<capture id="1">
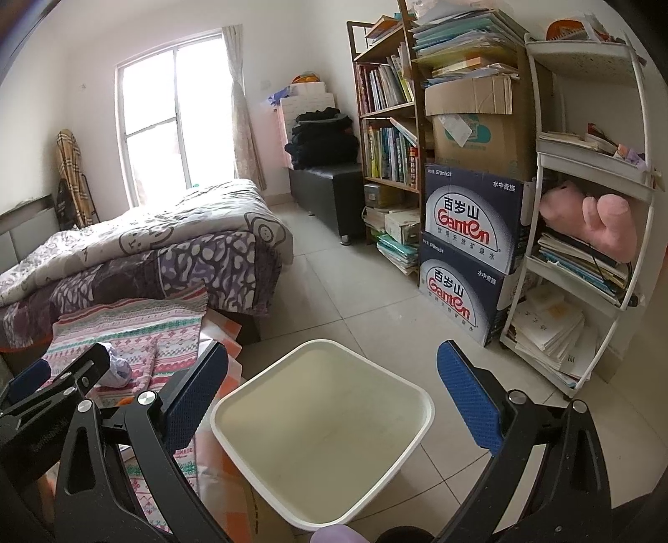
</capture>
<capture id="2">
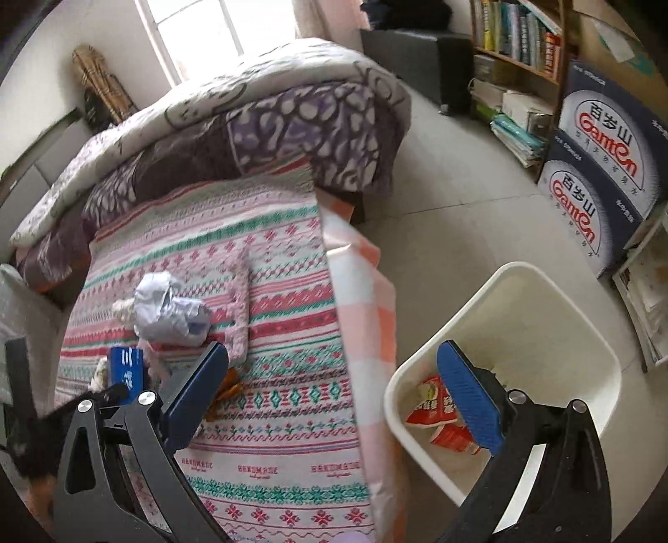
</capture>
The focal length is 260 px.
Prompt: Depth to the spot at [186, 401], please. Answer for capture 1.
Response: By my estimate, the spot at [186, 401] is 6.9 centimetres from the camera.

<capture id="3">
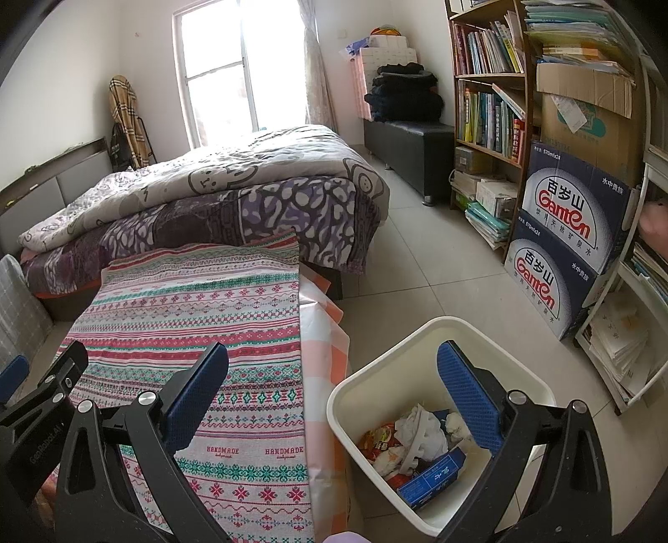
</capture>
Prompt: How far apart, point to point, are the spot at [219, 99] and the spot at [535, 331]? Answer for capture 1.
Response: The 3D distance between the spot at [219, 99] and the spot at [535, 331] comes to 296.6 centimetres.

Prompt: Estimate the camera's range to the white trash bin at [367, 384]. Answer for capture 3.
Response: The camera sees the white trash bin at [367, 384] at a depth of 29.5 centimetres.

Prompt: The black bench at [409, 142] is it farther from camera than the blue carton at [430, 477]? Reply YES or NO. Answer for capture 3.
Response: YES

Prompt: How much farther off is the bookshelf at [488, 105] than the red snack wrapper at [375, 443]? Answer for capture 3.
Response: The camera's distance to the bookshelf at [488, 105] is greater than its distance to the red snack wrapper at [375, 443] by 32.7 centimetres.

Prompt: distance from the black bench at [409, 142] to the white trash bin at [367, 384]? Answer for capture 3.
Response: The distance of the black bench at [409, 142] from the white trash bin at [367, 384] is about 126.7 centimetres.

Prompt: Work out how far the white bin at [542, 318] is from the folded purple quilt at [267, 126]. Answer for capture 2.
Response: The straight-line distance between the white bin at [542, 318] and the folded purple quilt at [267, 126] is 51.4 centimetres.

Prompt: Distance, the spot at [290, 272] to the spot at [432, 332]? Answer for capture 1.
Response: In the real scene, the spot at [290, 272] and the spot at [432, 332] are separated by 70.2 centimetres, point to point.

